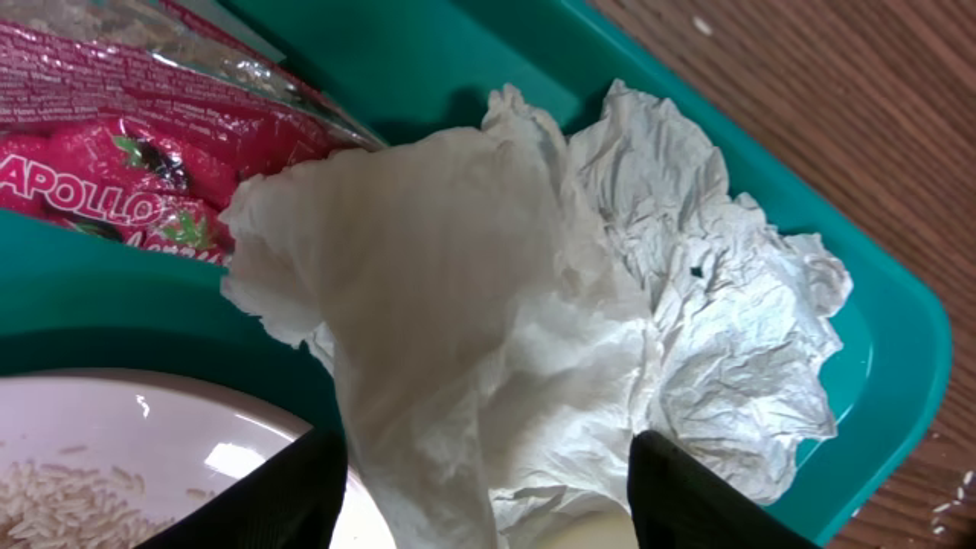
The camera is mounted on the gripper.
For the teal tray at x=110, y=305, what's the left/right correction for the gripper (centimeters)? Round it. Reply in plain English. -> The sideways correction needed to align the end effector with the teal tray at x=110, y=305 is 10 centimeters to the left.
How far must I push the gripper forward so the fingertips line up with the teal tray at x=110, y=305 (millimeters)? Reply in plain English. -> Measured along the approach axis, the fingertips are short of the teal tray at x=110, y=305 by 40 millimeters.
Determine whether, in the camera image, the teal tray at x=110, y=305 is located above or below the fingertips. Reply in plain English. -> The teal tray at x=110, y=305 appears above the fingertips in the camera image.
